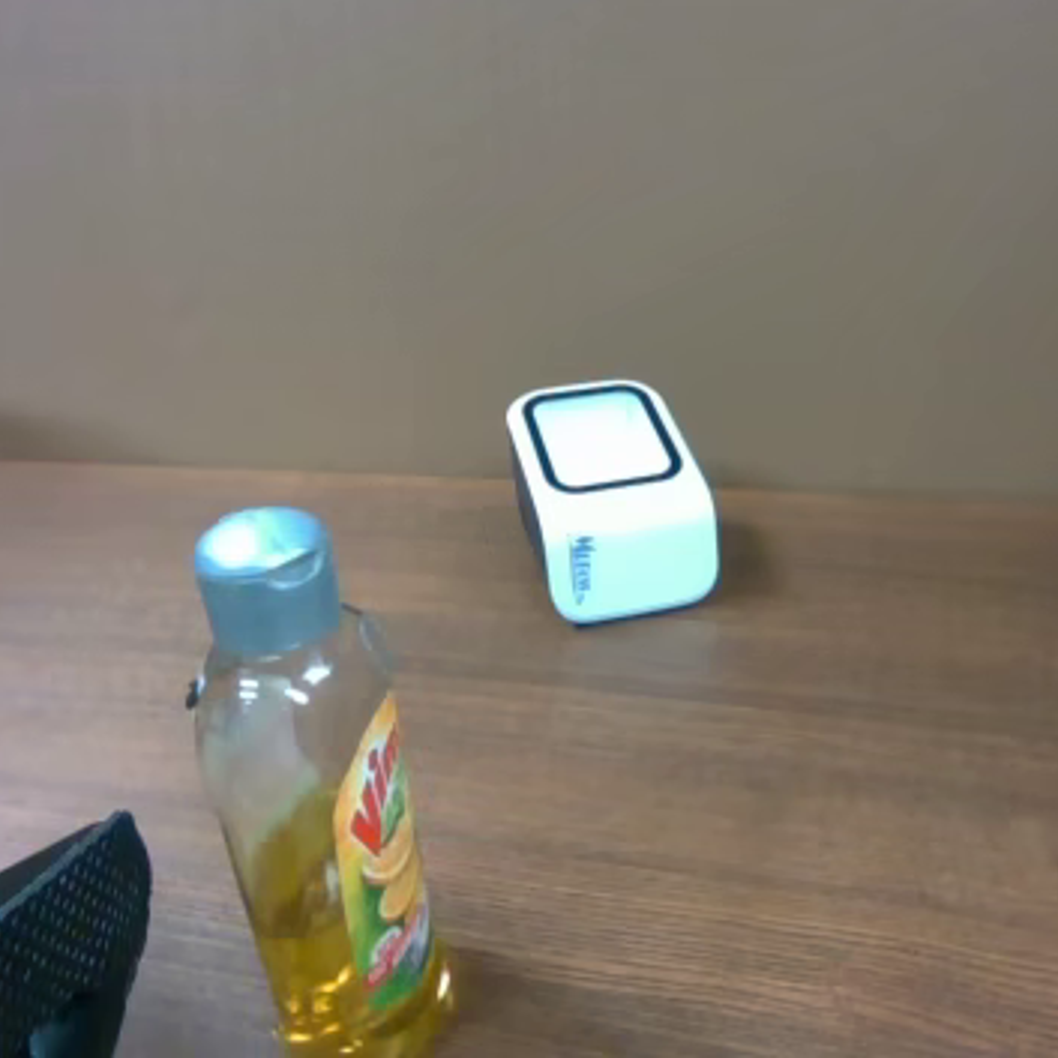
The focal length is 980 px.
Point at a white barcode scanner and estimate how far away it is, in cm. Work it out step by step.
Pixel: (615, 499)
Opposite edges: (521, 515), (704, 481)
Size in pixels = √((704 − 521)² + (515 − 481)²) = 186 px
Real size ≈ 9.4 cm
Depth = focal length × real size / size in pixels = 980 × 9.4 / 186 = 49.5 cm
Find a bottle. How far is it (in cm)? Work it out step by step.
Pixel: (298, 714)
Opposite edges: (214, 806), (402, 768)
Size in pixels = √((402 − 214)² + (806 − 768)²) = 192 px
Real size ≈ 4.5 cm
Depth = focal length × real size / size in pixels = 980 × 4.5 / 192 = 23.0 cm
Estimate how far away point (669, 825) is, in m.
0.363
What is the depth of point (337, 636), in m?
0.233
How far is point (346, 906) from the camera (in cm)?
24.6
